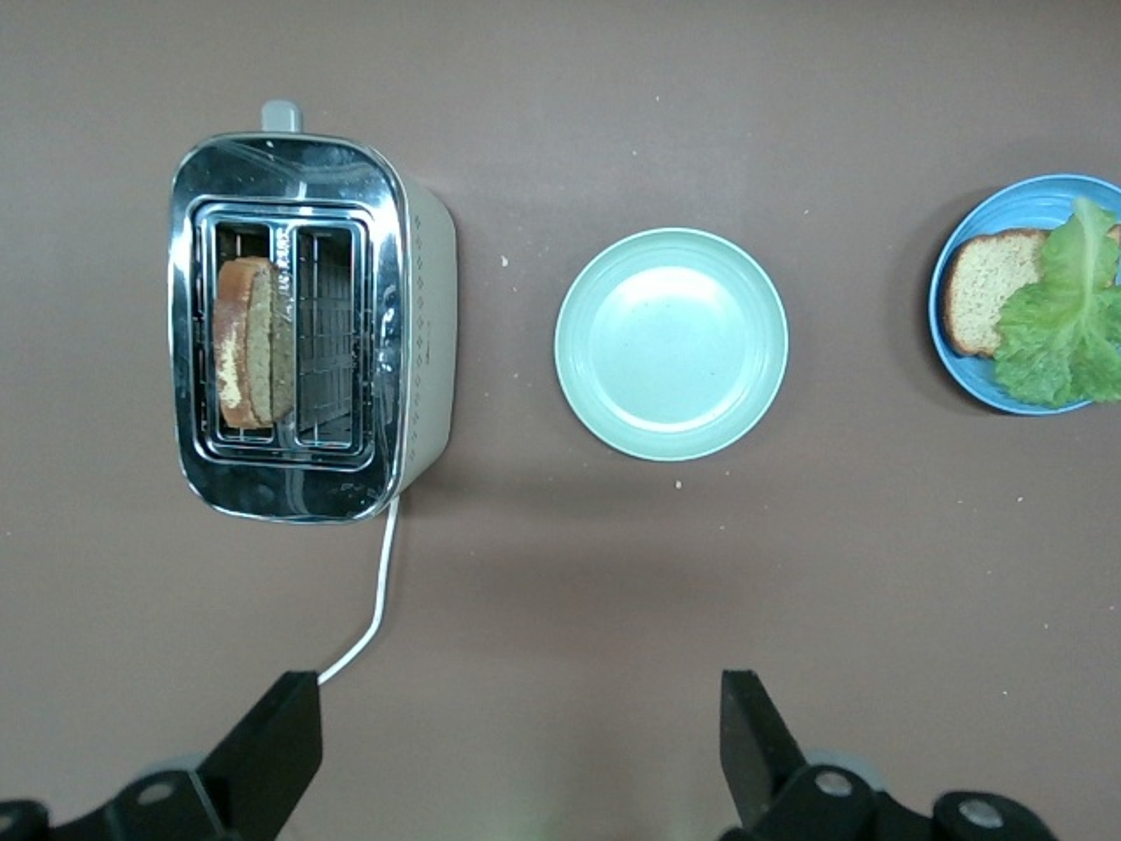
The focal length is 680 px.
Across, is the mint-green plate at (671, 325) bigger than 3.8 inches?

yes

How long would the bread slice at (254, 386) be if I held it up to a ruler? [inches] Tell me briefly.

Somewhere around 4.0 inches.

